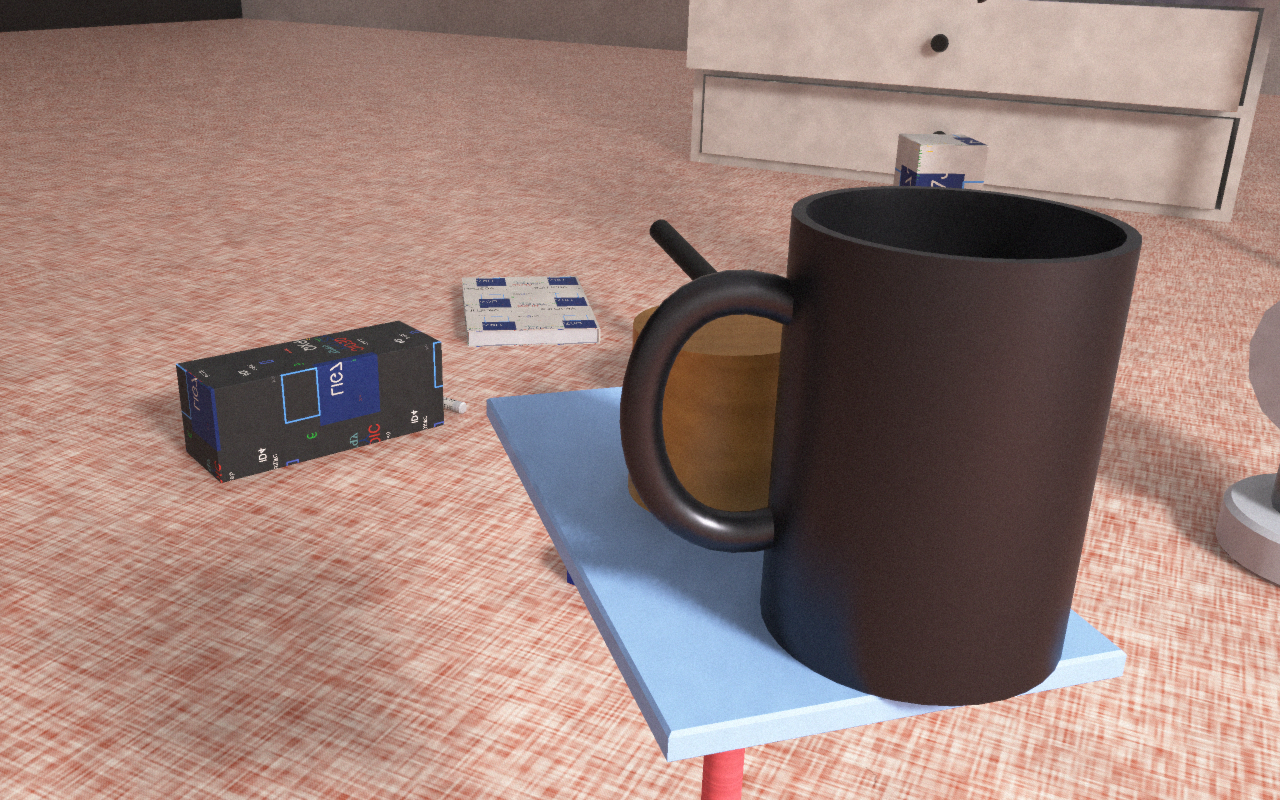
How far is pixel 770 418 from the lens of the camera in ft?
1.057

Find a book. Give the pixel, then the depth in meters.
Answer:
(527, 312), 1.206 meters

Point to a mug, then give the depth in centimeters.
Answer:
[914, 431], 23.5 centimeters

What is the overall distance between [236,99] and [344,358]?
6.901ft

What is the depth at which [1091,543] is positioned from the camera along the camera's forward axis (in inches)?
31.77

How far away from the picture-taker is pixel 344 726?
59.5 centimetres

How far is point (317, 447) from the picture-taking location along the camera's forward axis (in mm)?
893

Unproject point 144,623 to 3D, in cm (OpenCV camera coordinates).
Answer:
(-28.9, 13.0, 67.7)

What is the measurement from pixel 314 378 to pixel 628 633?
2.118 feet

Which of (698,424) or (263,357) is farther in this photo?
(263,357)

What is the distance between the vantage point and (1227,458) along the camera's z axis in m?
0.953

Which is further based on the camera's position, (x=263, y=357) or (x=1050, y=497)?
(x=263, y=357)

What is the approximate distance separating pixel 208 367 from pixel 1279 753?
28.88 inches

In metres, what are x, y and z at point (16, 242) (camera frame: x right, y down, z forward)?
(-0.788, -0.199, 1.466)

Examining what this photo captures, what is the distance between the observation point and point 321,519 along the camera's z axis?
0.803m

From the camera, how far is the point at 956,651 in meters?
0.251

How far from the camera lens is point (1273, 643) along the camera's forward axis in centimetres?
69.6

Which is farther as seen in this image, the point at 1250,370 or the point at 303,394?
the point at 303,394

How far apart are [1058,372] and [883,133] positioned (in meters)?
1.845
